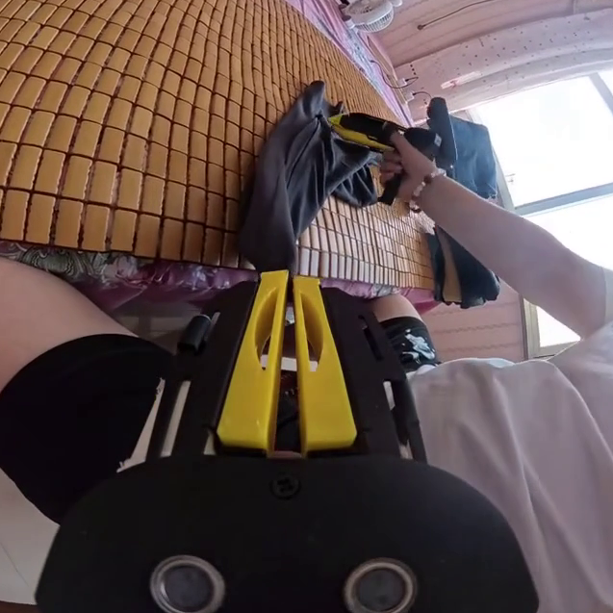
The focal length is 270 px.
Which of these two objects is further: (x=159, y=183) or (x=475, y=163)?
(x=475, y=163)

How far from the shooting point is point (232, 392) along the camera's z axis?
72mm

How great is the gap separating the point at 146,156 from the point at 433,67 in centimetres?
226.7

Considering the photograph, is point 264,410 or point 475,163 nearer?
point 264,410

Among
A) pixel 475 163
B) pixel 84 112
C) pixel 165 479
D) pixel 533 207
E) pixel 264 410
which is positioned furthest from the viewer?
pixel 533 207

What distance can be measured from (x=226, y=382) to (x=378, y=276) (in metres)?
0.478

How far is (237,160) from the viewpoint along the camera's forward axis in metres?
0.271

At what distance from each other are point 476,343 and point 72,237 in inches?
71.87

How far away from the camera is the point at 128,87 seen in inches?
6.51

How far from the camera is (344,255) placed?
0.417 m

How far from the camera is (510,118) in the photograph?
1.271m

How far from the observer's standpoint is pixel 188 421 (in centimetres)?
6.4

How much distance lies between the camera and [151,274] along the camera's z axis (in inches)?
8.62

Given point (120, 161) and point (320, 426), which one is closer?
point (320, 426)

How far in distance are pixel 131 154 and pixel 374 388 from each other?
0.246m

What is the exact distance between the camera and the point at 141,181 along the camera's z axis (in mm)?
185

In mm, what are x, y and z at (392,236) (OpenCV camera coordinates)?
(204, -162, 607)

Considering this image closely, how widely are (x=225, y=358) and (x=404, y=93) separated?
156.7cm

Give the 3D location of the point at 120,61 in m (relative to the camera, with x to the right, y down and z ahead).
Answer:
(-0.185, -0.235, 0.154)

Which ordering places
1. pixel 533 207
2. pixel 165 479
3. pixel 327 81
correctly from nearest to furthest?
pixel 165 479 < pixel 327 81 < pixel 533 207

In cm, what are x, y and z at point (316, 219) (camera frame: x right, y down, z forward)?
(1.4, -12.3, 37.2)

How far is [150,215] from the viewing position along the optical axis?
7.61 inches

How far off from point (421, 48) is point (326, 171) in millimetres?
2088
